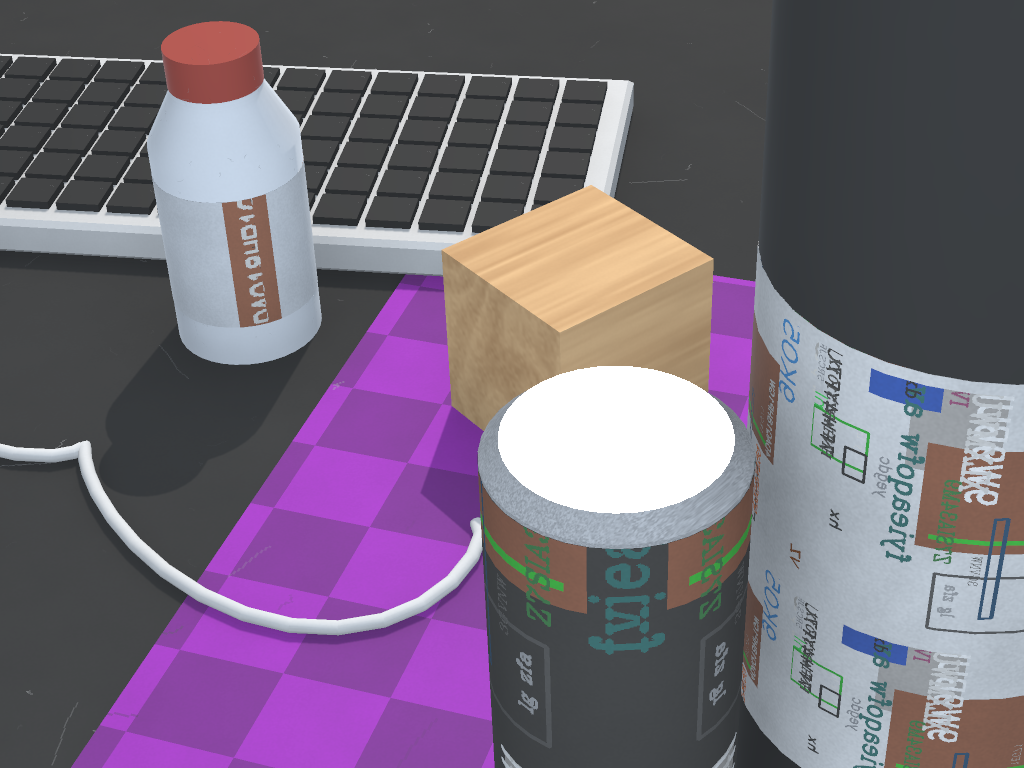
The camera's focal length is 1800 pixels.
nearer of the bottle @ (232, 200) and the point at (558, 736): The point at (558, 736).
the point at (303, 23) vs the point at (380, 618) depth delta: 0.31 meters.
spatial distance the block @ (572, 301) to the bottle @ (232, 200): 0.12 meters.
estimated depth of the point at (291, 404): 0.58 meters.
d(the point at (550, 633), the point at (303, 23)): 0.51 meters.
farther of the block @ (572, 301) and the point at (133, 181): The point at (133, 181).
